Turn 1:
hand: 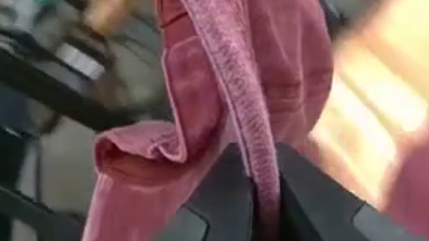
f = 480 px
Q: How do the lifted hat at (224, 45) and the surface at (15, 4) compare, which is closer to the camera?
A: the lifted hat at (224, 45)
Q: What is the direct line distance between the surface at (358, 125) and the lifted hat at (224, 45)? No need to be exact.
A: 69 cm
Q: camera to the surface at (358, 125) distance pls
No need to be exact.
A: 74 cm
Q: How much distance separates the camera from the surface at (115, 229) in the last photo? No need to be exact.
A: 14 cm
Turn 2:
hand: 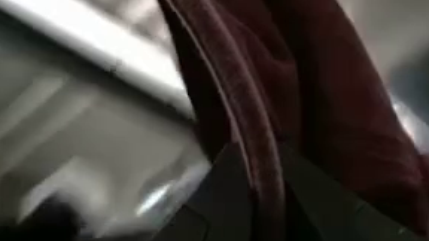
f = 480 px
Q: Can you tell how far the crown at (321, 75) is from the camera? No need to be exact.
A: 15 cm
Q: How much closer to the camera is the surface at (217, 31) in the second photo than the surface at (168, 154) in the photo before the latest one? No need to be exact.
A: 4 cm
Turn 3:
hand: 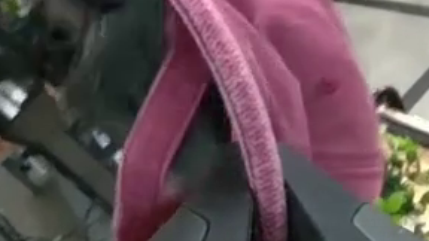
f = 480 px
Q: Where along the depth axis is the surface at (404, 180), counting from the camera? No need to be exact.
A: 56 cm
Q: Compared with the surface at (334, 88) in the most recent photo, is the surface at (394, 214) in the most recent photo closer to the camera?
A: no
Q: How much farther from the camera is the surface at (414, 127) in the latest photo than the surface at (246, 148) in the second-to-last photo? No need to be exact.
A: 59 cm
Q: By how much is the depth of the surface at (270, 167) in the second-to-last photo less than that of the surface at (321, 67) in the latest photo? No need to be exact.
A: 5 cm
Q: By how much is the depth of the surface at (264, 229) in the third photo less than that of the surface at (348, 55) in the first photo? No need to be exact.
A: 74 cm
